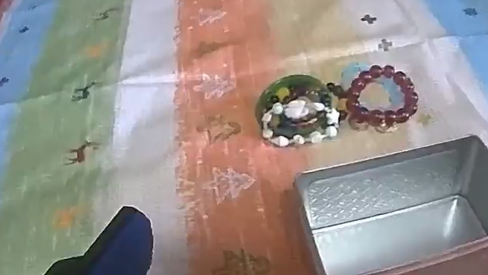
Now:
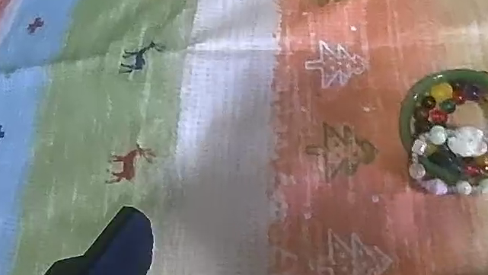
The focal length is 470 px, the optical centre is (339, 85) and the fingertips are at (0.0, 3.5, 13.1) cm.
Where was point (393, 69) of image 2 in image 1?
[251, 85]
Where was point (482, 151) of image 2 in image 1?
[305, 112]
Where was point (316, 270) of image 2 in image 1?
[206, 188]
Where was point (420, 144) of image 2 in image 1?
[267, 116]
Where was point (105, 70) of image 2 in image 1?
[61, 100]
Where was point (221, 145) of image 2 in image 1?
[142, 133]
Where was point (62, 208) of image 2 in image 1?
[31, 185]
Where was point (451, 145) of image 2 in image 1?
[286, 113]
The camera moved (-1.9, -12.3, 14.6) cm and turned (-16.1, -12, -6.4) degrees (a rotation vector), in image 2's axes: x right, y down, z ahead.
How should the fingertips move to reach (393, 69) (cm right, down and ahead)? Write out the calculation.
Same point in image 1: (251, 85)
Lens distortion: small
Corrected for the turn = (251, 85) rotated by (16.1, 12, 6.4) degrees = (357, -54)
Disparity in y = -54 - 69 = -123 px
Pixels from centre = -54 - 85 = -139 px
Depth = (focal length · move down - pixels from centre · move ahead) / disparity = (470 · (-12.3) - (-139) · 14.6) / (-123) = (-5781 - (-2029.4)) / (-123) = -3751.6 / (-123) = 30.5 cm
Right of the camera = (x - centre x) · depth / focal length = (393 - 339) · 30.5 / 470 = 3.5 cm
Down from the camera = (y - centre y) · depth / focal length = (69 - 85) · 30.5 / 470 = -1.0 cm
Offset = (right, down, depth) - fingertips = (3.5, -1.0, 30.5) - (0.0, 3.5, 13.1) = (3.5, -4.5, 17.4) cm
Would the fingertips close on that exact spot? no
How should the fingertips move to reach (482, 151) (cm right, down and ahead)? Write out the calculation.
Same point in image 1: (305, 112)
Lens distortion: small
Corrected for the turn = (305, 112) rotated by (16.1, 12, 6.4) degrees = (409, -21)
Disparity in y = -21 - 151 = -172 px
Pixels from centre = -21 - 85 = -106 px
Depth = (focal length · move down - pixels from centre · move ahead) / disparity = (470 · (-12.3) - (-106) · 14.6) / (-172) = (-5781 - (-1547.6)) / (-172) = -4233.4 / (-172) = 24.6 cm
Right of the camera ≈ 7.8 cm
Down from the camera ≈ 3.6 cm
Offset = (right, down, depth) - fingertips = (7.8, 3.6, 24.6) - (0.0, 3.5, 13.1) = (7.8, 0.1, 11.5) cm
Would the fingertips close on that exact spot? no
